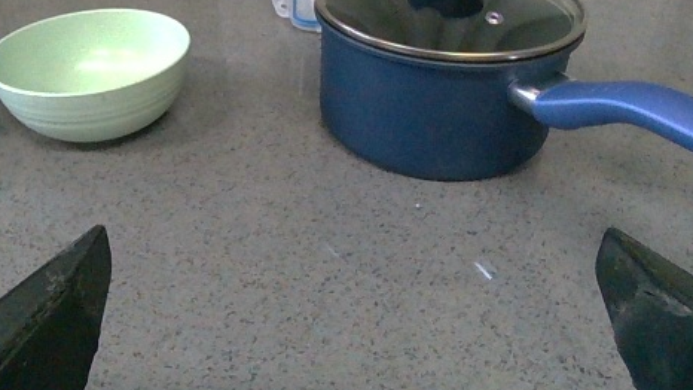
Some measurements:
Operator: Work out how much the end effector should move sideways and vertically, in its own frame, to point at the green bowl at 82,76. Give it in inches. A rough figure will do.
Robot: 7in to the left, then 5in down
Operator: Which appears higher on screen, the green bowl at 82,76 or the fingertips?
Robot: the green bowl at 82,76
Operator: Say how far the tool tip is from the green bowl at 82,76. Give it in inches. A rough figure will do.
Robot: 15in
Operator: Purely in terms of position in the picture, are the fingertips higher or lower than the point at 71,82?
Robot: lower
